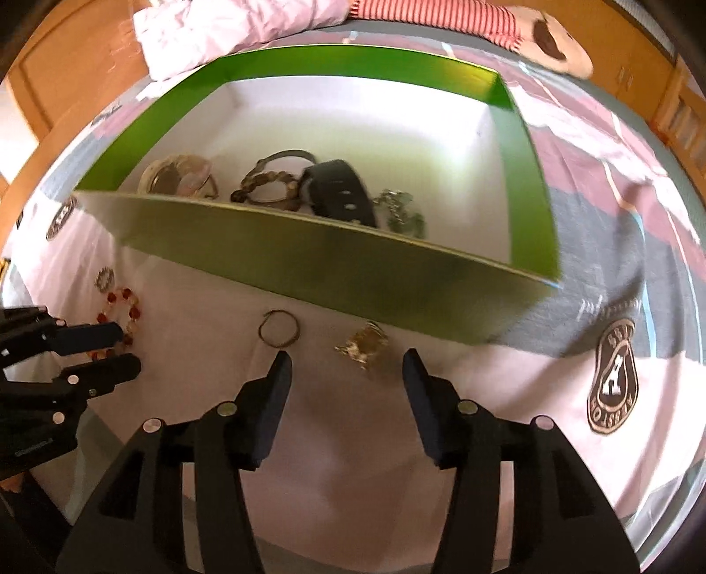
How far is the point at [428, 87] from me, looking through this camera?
About 7.1 inches
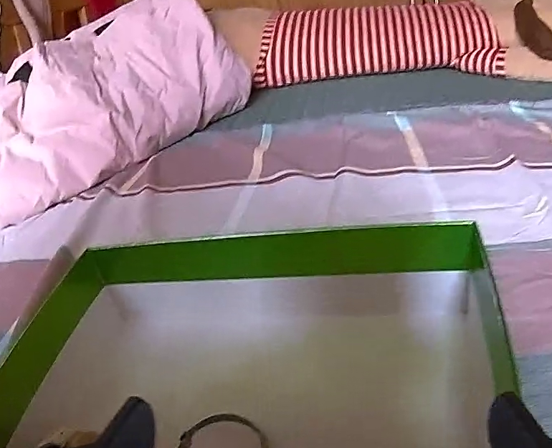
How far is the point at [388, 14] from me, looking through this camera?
About 34.9 inches
